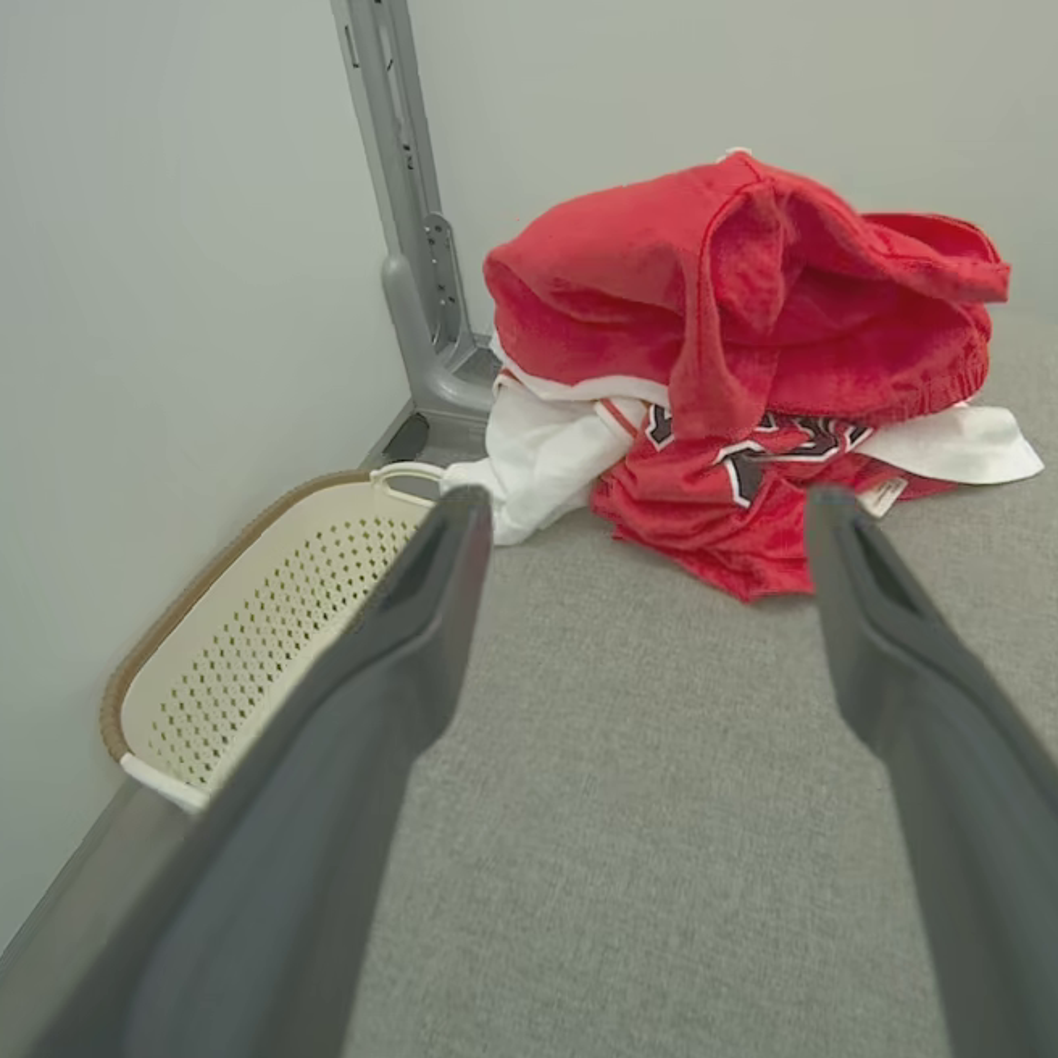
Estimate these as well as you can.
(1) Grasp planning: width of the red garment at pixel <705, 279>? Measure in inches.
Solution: The physical width of the red garment at pixel <705, 279> comes out to 3.9 inches.
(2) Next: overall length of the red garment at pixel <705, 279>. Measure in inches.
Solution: Taking its longest dimension, the red garment at pixel <705, 279> measures about 7.8 inches.
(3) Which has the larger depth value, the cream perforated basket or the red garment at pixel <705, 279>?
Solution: Comparing how far the cream perforated basket and the red garment at pixel <705, 279> are from the camera, the farther is the cream perforated basket.
